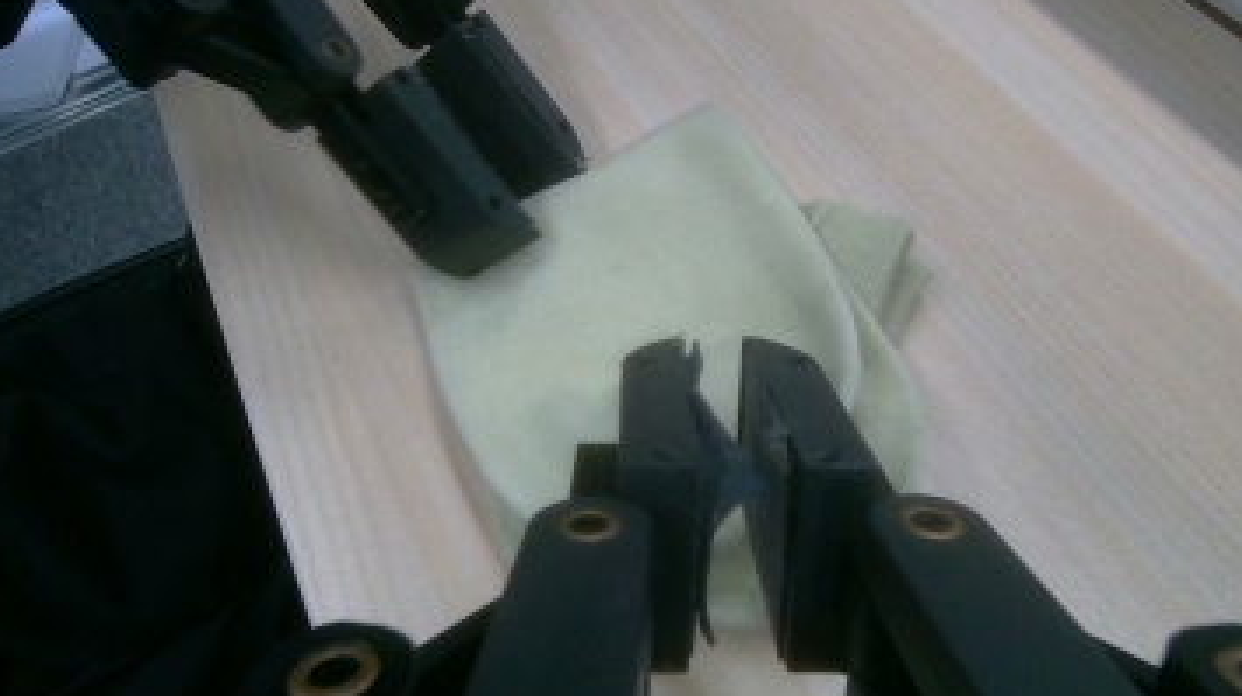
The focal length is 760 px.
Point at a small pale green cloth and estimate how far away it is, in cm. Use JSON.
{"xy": [676, 253], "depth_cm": 15.3}
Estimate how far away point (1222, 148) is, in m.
0.174
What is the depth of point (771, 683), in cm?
12.9
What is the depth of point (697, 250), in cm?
15.3
